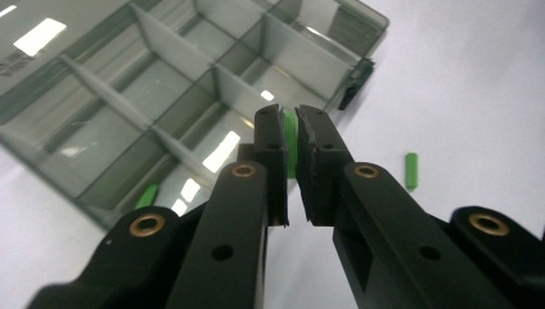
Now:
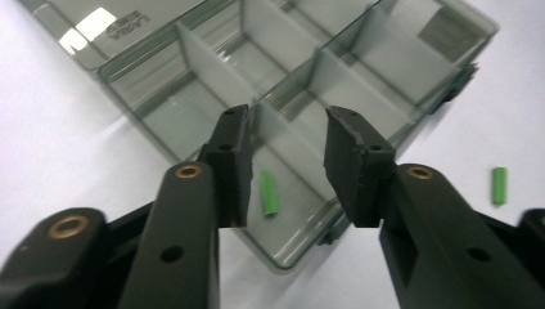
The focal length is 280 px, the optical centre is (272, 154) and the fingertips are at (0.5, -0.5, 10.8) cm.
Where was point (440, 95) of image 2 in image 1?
[342, 93]
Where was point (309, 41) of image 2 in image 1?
[203, 59]
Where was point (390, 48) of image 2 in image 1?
[293, 51]
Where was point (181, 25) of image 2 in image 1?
[68, 58]
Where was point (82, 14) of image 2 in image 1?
out of view
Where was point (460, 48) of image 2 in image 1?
[365, 42]
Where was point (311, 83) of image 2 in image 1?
[220, 94]
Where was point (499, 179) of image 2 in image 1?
[410, 164]
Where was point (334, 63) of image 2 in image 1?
[229, 77]
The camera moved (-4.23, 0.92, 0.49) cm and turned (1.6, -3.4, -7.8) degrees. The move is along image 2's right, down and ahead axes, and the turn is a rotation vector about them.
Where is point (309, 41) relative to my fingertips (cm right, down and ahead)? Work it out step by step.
In image 1: (203, 59)
Lens distortion: small
Without the rotation = (203, 59) rotated by (-1.6, 3.4, 7.8) degrees = (234, 61)
Disparity in x = 234 - 309 = -75 px
Pixels from centre = 234 - 272 = -38 px
Depth = (focal length · move right - pixels from centre · move ahead) / disparity = (280 · (-4.23) - (-38) · 0.49) / (-75) = (-1184.4 - (-18.62)) / (-75) = -1165.78 / (-75) = 15.5 cm
Right of the camera = (x - centre x) · depth / focal length = (309 - 272) · 15.5 / 280 = 2.0 cm
Down from the camera = (y - centre y) · depth / focal length = (41 - 154) · 15.5 / 280 = -6.3 cm
From the fingertips = (right, down, depth) - fingertips = (2.0, -6.3, 15.5) - (0.5, -0.5, 10.8) = (1.5, -5.8, 4.7) cm
Between the fingers? no
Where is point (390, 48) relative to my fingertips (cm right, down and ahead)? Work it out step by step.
In image 1: (293, 51)
Lens distortion: small
Without the rotation = (293, 51) rotated by (-1.6, 3.4, 7.8) degrees = (323, 64)
Disparity in x = 323 - 390 = -67 px
Pixels from centre = 323 - 272 = 51 px
Depth = (focal length · move right - pixels from centre · move ahead) / disparity = (280 · (-4.23) - 51 · 0.49) / (-67) = (-1184.4 - 24.99) / (-67) = -1209.39 / (-67) = 18.1 cm
Right of the camera = (x - centre x) · depth / focal length = (390 - 272) · 18.1 / 280 = 7.6 cm
Down from the camera = (y - centre y) · depth / focal length = (48 - 154) · 18.1 / 280 = -6.9 cm
From the fingertips = (right, down, depth) - fingertips = (7.6, -6.9, 18.1) - (0.5, -0.5, 10.8) = (7.1, -6.4, 7.3) cm
Between the fingers? no
